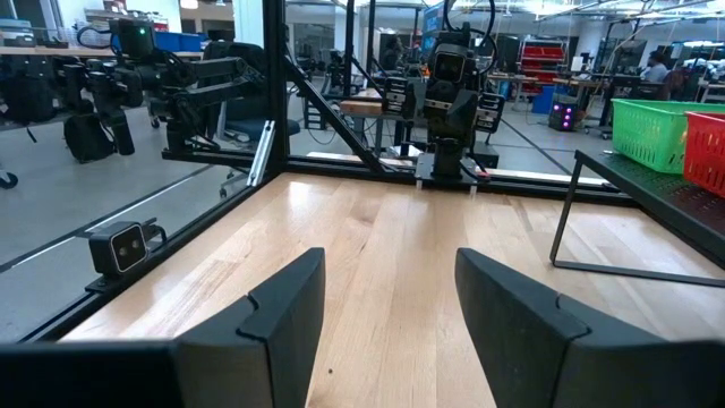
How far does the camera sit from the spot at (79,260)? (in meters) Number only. 1.947
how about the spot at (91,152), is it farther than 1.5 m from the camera yes
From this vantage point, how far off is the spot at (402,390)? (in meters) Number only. 0.291
